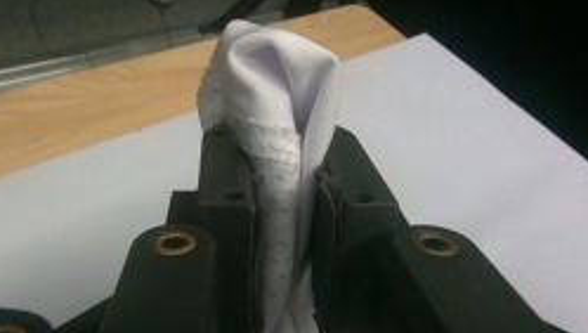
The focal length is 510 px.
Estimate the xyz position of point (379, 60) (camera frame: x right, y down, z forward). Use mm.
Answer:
(89, -115, 564)

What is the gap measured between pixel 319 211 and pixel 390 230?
14 millimetres

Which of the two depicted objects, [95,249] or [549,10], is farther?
[549,10]

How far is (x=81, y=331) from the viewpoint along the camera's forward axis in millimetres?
64

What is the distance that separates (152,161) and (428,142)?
0.858 feet

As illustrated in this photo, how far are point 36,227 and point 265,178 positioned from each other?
0.268 metres

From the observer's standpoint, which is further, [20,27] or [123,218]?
[20,27]

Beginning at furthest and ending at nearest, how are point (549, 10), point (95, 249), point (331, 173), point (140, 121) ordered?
point (549, 10), point (140, 121), point (95, 249), point (331, 173)

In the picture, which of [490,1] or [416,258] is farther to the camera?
[490,1]

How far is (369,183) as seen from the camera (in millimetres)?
88

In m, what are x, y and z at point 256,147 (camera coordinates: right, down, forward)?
(-0.007, -0.004, 0.095)

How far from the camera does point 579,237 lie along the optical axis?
0.481 meters

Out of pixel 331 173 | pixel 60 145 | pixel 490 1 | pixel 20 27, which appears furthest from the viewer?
pixel 20 27

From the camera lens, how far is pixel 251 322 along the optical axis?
83mm

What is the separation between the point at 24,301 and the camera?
0.278 metres

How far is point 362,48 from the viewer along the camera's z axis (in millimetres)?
608

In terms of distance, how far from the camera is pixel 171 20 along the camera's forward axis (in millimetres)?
1510

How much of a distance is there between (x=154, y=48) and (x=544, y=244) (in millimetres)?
1190

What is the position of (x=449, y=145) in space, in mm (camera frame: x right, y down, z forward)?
(145, -21, 507)

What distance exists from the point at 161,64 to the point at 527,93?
0.826 metres

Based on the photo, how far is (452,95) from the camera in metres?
0.562

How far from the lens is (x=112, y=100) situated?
0.425 metres

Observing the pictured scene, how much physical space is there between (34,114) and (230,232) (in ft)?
1.216
